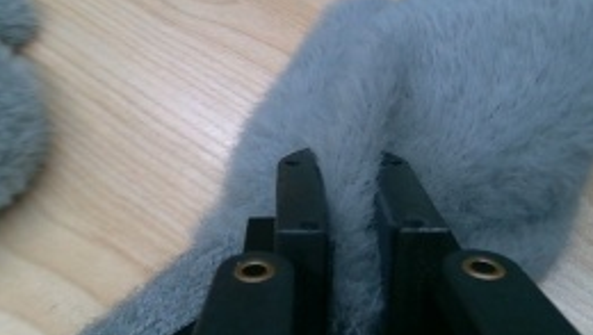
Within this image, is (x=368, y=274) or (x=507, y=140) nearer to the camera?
(x=368, y=274)

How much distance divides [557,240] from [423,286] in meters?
0.063

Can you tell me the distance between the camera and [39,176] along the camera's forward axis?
15.1cm

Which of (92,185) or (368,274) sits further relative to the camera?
(92,185)

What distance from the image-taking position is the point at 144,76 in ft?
0.557

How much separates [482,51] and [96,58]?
12.8 centimetres

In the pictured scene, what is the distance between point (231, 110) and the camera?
0.530 ft

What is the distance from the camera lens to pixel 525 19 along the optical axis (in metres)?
0.128

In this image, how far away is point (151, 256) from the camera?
0.451 feet

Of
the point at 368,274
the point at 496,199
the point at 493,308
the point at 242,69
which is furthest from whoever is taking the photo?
the point at 242,69

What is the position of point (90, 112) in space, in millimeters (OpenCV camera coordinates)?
(-68, -18, 163)

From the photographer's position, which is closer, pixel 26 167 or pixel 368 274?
pixel 368 274

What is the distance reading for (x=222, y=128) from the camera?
0.158 meters

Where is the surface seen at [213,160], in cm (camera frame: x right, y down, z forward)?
(-2.5, -0.2, 15.2)

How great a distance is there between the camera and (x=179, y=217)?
0.143 meters

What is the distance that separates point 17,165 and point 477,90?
0.410 feet

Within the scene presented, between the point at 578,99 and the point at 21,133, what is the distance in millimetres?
148

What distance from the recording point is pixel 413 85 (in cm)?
12.6

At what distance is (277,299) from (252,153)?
0.069 m

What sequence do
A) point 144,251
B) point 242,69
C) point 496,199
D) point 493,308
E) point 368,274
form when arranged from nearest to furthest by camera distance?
point 493,308 → point 368,274 → point 496,199 → point 144,251 → point 242,69

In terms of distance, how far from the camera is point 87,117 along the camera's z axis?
0.531 feet

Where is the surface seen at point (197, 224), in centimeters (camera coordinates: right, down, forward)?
(-2.8, 1.6, 14.0)

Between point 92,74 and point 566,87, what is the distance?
14.7cm
